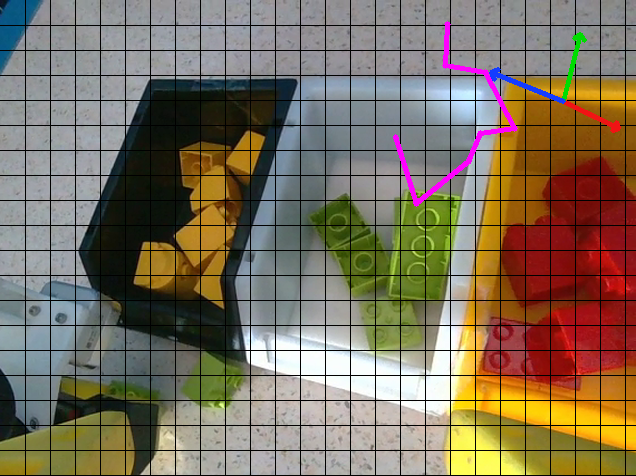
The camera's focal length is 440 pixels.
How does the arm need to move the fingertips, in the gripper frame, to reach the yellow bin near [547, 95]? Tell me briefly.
Should be 13.5 cm right, 5.5 cm up and 17.3 cm forward.

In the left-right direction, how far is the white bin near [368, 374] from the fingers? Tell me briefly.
4.7 cm right, roughly.

